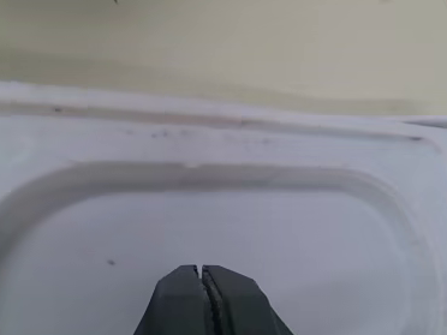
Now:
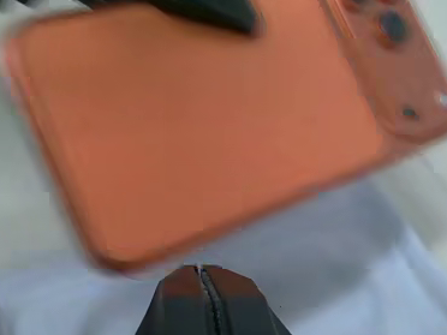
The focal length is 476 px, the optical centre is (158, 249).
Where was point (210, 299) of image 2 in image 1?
on the gripper
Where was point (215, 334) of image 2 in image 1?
on the gripper
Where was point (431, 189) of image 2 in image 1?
out of view
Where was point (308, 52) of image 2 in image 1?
out of view
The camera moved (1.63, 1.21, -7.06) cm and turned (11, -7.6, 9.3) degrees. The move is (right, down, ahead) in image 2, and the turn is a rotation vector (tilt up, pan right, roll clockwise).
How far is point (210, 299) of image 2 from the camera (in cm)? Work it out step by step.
Same point in image 1: it moves with the camera, so can't triangulate
Depth by eye ≈ 7.9 cm
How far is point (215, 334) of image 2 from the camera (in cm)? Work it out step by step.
Same point in image 1: it moves with the camera, so can't triangulate
Depth by eye ≈ 7.2 cm
